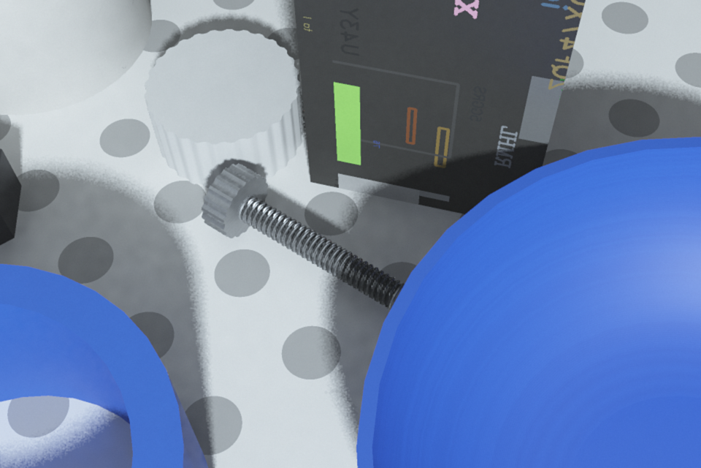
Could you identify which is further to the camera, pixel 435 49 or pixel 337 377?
pixel 337 377

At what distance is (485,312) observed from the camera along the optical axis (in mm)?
209

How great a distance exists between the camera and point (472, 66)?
0.669 ft

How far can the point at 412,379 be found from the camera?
0.192m

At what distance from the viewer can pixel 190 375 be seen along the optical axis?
226mm

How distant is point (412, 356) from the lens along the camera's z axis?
192mm

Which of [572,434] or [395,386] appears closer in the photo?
[395,386]

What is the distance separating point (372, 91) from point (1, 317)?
100mm

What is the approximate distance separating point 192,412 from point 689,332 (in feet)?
0.412

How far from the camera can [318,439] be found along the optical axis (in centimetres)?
21.6

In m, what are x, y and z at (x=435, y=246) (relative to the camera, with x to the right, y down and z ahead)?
(0.018, 0.003, 0.192)

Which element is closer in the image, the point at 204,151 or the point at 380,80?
the point at 380,80

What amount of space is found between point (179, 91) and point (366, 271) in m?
0.077

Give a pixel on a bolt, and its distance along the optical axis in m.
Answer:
[249, 208], 0.239 m

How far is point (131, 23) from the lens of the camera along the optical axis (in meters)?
0.278

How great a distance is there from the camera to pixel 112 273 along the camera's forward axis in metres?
0.243

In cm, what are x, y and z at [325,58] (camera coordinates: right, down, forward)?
(-0.6, -4.2, 21.5)

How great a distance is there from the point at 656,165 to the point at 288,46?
13.1 centimetres
